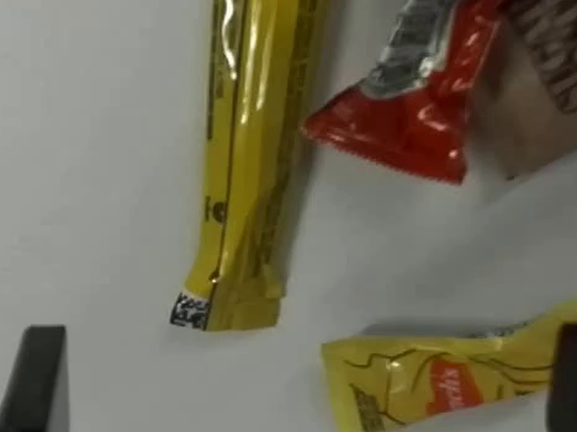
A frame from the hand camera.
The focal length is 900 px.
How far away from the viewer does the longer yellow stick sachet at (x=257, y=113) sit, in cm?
21.3 centimeters

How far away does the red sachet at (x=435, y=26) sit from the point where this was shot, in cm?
20.1 centimeters

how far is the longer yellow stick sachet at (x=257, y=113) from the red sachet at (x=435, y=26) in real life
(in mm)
43 millimeters

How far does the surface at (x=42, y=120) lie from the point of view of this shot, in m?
0.225 meters

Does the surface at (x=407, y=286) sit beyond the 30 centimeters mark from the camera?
no

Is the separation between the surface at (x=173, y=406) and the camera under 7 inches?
no

